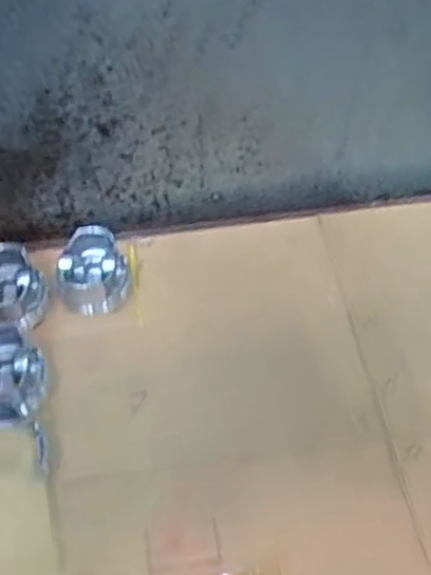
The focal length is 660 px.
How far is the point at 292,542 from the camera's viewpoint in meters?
0.519

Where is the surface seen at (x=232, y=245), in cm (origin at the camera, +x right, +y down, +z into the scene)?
(2.0, -4.5, 74.4)

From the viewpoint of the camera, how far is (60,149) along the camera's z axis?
696 millimetres

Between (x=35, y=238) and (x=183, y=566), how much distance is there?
0.418m

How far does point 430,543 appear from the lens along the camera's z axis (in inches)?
20.43

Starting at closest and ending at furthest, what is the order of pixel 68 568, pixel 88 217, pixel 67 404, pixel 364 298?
1. pixel 68 568
2. pixel 67 404
3. pixel 364 298
4. pixel 88 217

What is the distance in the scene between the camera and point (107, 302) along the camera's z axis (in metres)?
0.670

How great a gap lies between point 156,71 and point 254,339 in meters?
0.274

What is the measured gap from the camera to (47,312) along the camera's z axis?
683mm

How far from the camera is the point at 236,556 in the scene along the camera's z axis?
514 millimetres

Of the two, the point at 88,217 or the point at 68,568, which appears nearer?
the point at 68,568

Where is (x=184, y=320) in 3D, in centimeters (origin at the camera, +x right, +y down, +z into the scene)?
(-3.3, 3.6, 69.2)

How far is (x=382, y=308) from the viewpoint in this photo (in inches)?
26.64

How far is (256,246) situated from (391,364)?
0.686 feet

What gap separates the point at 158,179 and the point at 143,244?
0.240ft

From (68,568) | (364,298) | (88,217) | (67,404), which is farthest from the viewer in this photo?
(88,217)

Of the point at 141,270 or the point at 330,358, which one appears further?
the point at 141,270

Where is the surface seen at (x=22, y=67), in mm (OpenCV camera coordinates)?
(-175, -198, 627)

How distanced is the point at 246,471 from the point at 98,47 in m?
0.402

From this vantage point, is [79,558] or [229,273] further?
[229,273]

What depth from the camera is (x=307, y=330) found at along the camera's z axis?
2.200ft

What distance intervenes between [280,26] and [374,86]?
0.411 feet

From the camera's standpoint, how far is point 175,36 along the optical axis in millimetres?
632
